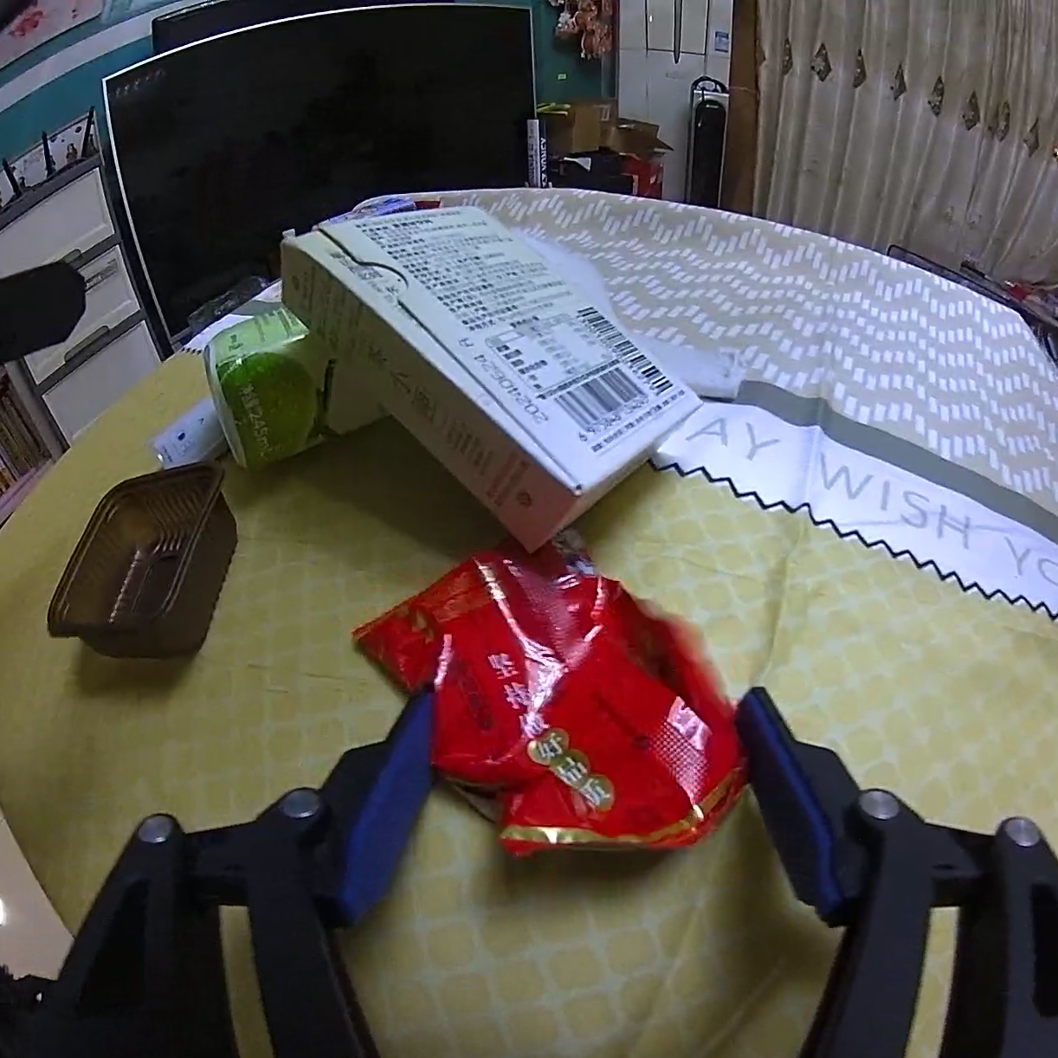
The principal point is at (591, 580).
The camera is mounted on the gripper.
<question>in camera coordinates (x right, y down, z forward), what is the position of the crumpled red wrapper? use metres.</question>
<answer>[-0.004, 0.026, 0.109]</answer>
